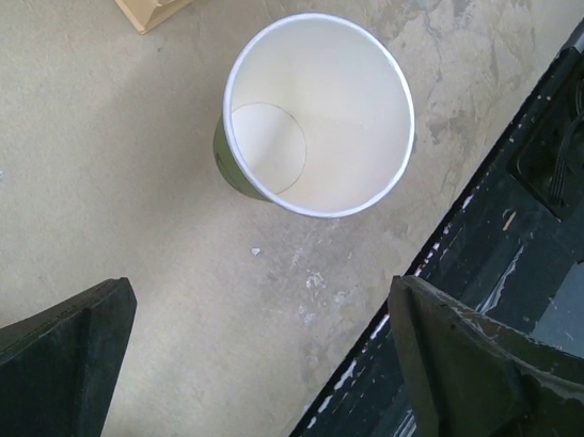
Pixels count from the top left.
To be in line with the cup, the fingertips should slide 2.6 cm to the right.
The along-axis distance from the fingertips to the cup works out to 15.7 cm.
